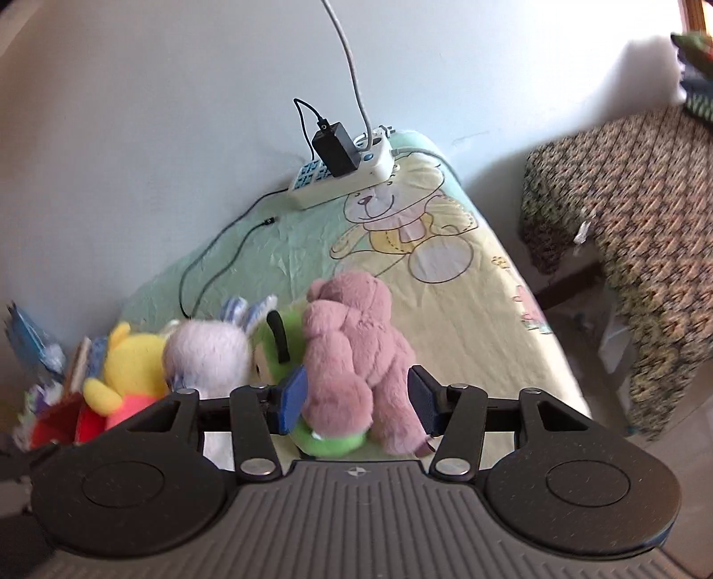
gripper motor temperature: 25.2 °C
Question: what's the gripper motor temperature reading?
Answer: 25.2 °C

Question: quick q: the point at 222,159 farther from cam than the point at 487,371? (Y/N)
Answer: Y

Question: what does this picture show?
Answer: a black robot gripper is in front of a group of plush toys on a surface with a cartoon bear print, with a power strip near the wall.

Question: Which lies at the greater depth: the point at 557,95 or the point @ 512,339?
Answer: the point at 557,95

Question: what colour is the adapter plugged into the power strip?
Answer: it's black.

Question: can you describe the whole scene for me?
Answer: several soft toys are bunched together on a pale green and cream cover with a cartoon bear on it, just beyond a black gripper. a white power strip with a black adapter plugged in sits at the back by a plain wall, with some loose cables nearby. off to the right there's another surface draped in a dark patterned cloth.

